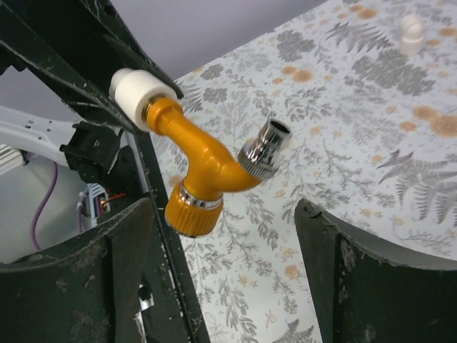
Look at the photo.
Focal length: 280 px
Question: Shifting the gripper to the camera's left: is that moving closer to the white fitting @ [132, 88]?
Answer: yes

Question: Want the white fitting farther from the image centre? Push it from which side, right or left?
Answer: right

